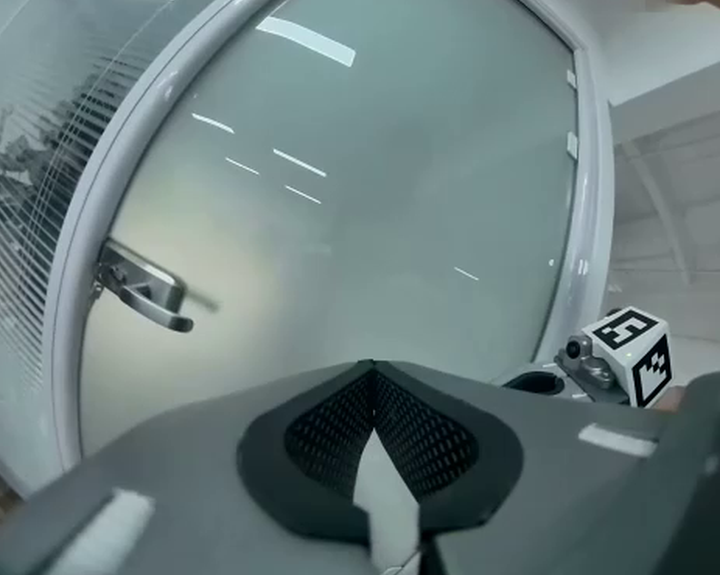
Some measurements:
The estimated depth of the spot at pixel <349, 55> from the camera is 12 in.
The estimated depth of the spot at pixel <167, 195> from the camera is 11 in.
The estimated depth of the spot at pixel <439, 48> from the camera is 13 in.
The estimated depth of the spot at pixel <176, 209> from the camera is 11 in.
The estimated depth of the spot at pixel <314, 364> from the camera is 14 in.
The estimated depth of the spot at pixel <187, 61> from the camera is 9 in.
